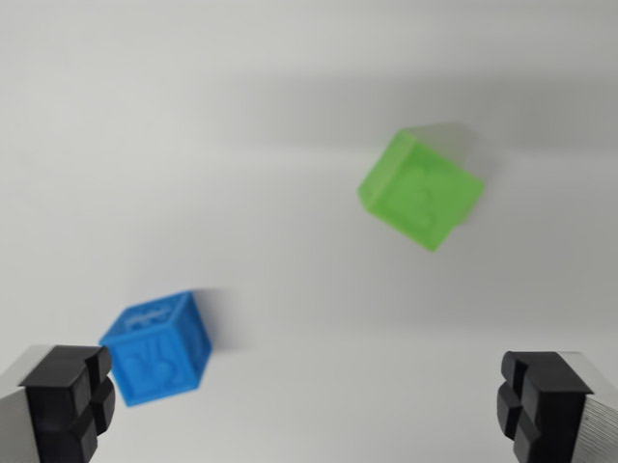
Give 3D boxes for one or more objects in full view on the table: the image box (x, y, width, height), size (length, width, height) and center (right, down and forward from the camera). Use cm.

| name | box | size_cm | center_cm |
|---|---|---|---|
| green block | [358, 130, 126, 121] | [5.9, 5.3, 5.5] | [7.1, -3.0, 32.9] |
| blue block | [100, 292, 111, 114] | [5.7, 5.6, 5.3] | [-10.8, 8.2, 36.4] |

